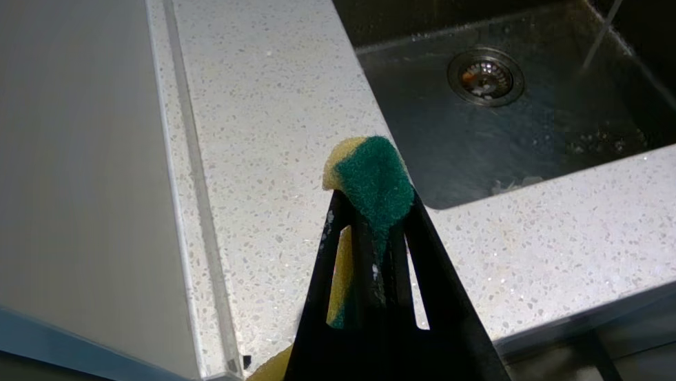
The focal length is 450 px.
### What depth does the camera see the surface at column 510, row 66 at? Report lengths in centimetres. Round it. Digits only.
73

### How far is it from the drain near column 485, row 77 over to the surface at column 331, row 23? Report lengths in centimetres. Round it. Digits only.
36

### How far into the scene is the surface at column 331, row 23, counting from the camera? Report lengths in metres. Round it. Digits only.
0.45

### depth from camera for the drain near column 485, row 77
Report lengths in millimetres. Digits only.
719

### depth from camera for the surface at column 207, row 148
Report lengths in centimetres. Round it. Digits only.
37

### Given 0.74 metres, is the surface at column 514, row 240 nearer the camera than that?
Yes.

